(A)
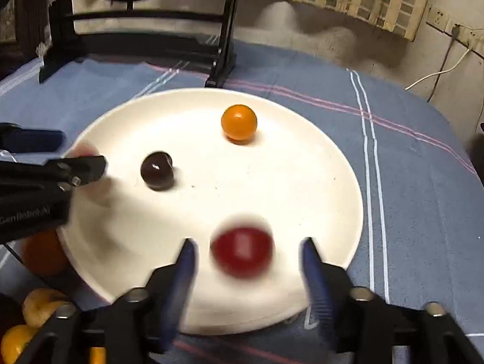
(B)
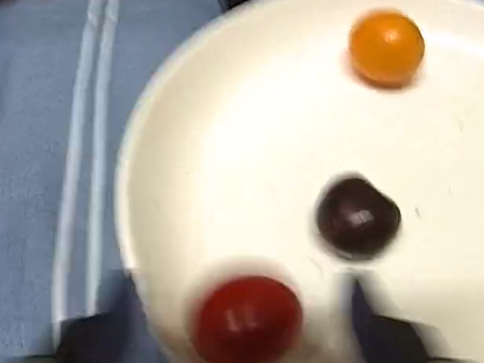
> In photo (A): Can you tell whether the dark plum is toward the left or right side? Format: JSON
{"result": "left"}
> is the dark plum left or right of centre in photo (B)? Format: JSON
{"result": "right"}
